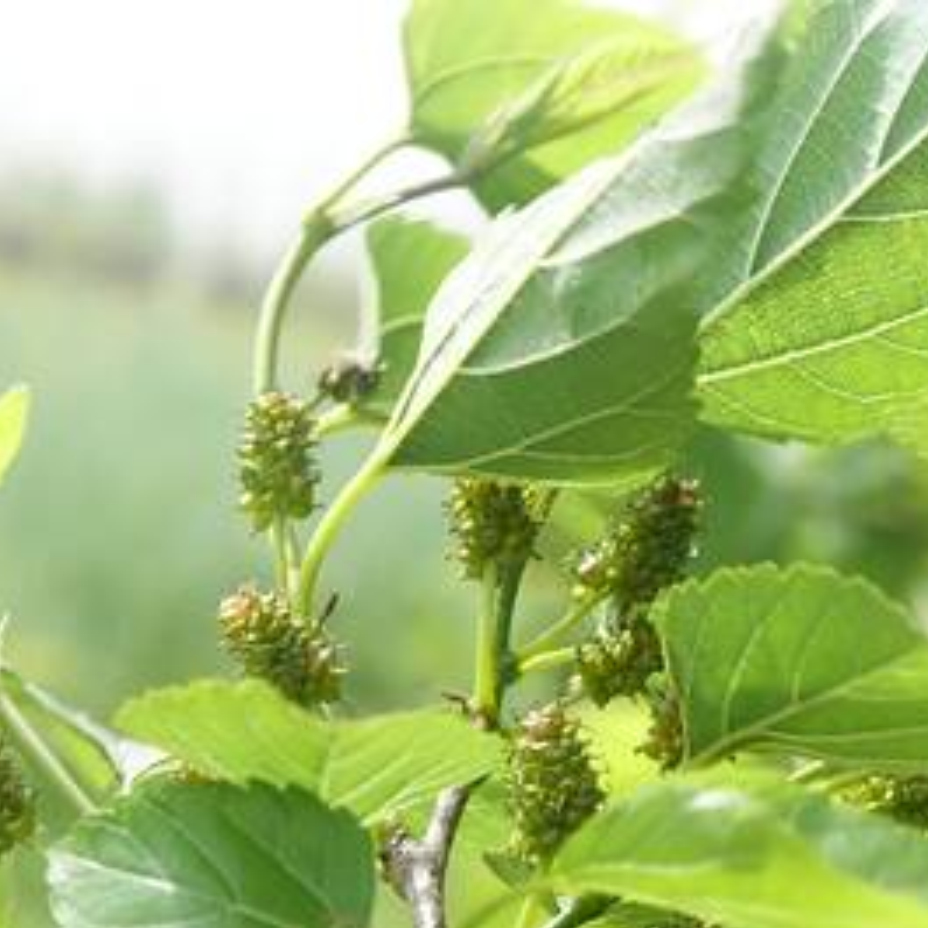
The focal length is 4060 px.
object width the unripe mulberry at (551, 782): 10 mm
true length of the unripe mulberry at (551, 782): 17 mm
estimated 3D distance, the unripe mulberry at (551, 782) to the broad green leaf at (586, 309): 52 mm
